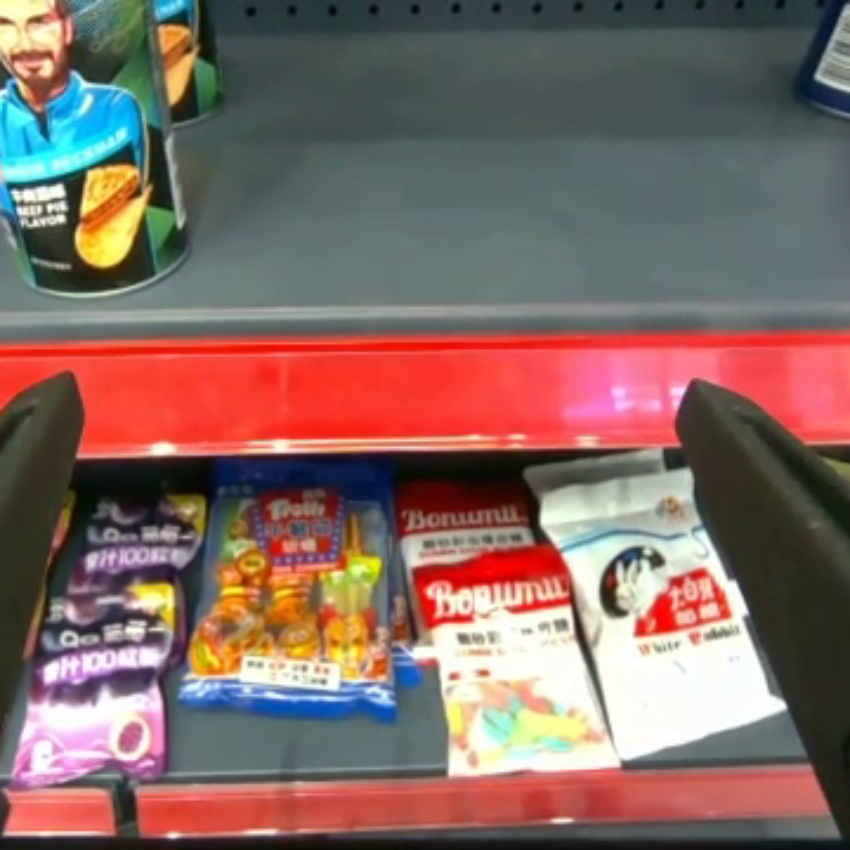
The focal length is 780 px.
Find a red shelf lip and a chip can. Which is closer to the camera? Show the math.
Red shelf lip: pixel (556, 390), depth ~ 26.5 cm
Chip can: pixel (53, 57), depth ~ 22.0 cm
Comparison: 22.0 < 26.5
Closer to the camera: chip can
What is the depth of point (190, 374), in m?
0.261
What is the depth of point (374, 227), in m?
0.309
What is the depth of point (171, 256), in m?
0.284
